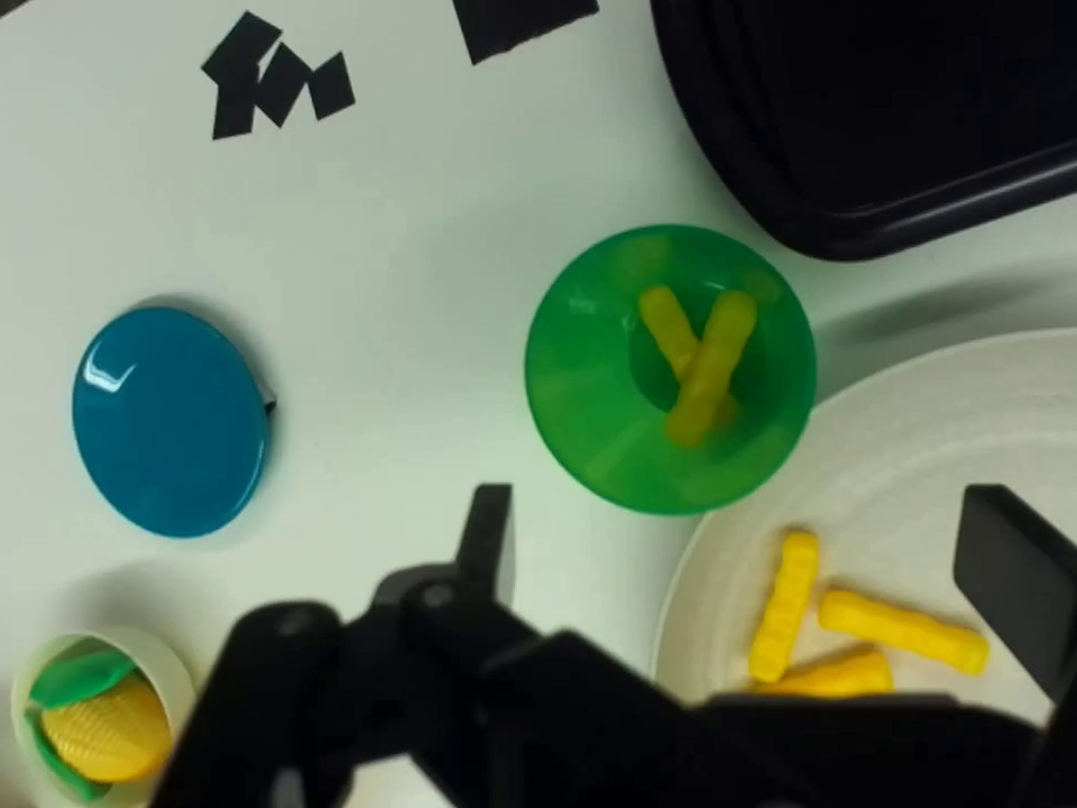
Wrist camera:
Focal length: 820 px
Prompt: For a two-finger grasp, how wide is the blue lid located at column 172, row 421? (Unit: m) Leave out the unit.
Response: 0.098

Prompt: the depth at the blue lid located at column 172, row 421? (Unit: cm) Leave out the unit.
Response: 34.8

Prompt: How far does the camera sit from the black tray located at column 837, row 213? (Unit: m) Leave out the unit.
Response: 0.248

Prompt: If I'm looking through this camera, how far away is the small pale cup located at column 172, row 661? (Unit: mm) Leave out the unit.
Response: 352

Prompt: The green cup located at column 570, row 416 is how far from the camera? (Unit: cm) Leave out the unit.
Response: 24.7

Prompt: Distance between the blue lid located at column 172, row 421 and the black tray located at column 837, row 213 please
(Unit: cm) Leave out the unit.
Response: 27.6

